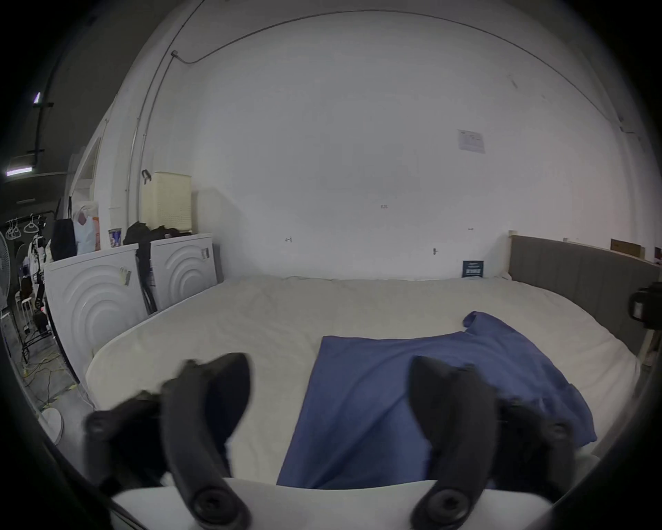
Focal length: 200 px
What distance is there between the spot at column 343, row 409 and the spot at column 246, row 196?
[A] 1.45 m [B] 0.78 m
Answer: [A] 1.45 m
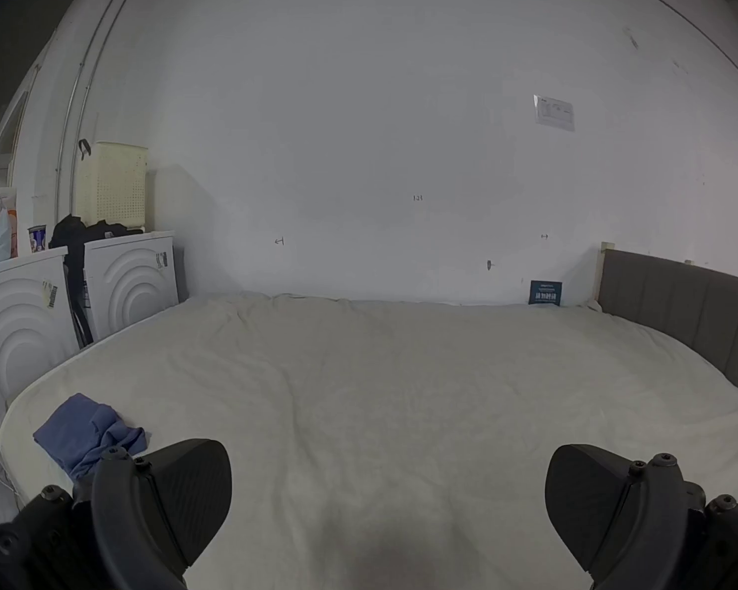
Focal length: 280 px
What distance is there between the spot at column 267, row 452 and the spot at column 393, row 92?
[A] 1.40 m [B] 4.89 m [C] 0.75 m [D] 2.61 m
Answer: [A] 1.40 m
